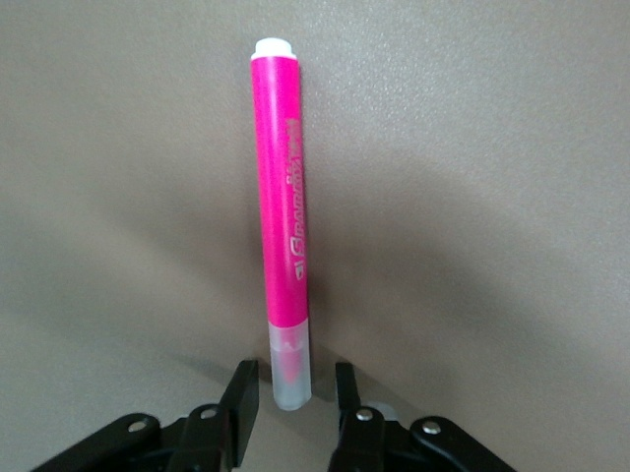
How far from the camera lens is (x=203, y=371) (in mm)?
161

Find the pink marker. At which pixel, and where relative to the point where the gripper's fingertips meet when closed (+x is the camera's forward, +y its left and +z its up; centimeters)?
(281, 197), offset (-3.9, 0.2, 7.6)

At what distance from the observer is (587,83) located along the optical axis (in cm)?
11.9

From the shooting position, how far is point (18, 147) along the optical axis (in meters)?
0.146

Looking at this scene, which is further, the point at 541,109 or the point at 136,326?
the point at 136,326

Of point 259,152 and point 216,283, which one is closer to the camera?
point 259,152

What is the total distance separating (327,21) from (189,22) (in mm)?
47

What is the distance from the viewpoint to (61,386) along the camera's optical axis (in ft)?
0.565

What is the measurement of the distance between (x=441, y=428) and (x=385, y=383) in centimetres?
4.7

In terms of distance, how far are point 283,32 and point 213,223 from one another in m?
0.071

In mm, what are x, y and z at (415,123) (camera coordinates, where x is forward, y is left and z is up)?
(128, -33, 39)

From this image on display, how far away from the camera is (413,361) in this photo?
0.149 m

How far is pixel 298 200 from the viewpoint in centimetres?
12.9

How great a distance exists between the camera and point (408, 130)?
12.9 centimetres

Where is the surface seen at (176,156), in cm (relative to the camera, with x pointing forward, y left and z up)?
(14.0, 5.2, 3.1)

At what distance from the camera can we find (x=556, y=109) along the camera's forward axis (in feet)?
0.400

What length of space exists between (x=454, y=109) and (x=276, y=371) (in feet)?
0.372

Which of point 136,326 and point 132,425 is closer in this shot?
point 132,425
